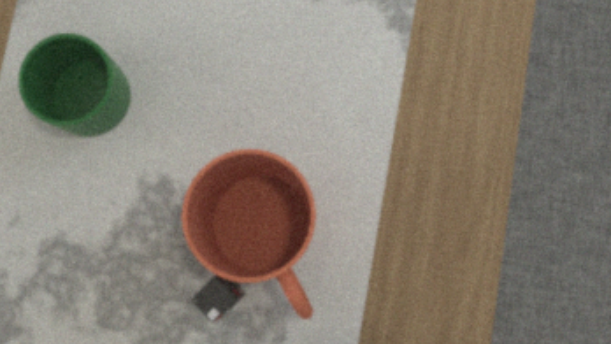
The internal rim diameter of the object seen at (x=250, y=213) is 80 millimetres.
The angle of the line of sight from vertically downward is 6°.
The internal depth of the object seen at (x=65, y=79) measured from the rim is 62 millimetres.
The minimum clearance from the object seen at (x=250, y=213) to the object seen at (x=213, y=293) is 5 millimetres.
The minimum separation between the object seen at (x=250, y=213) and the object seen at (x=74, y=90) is 94 millimetres.
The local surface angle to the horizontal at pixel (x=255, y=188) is 1°.
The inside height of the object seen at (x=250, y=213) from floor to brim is 110 millimetres.
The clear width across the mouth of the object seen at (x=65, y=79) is 62 millimetres.
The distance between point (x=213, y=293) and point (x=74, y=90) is 212 millimetres.
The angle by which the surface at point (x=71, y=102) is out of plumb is 90°.
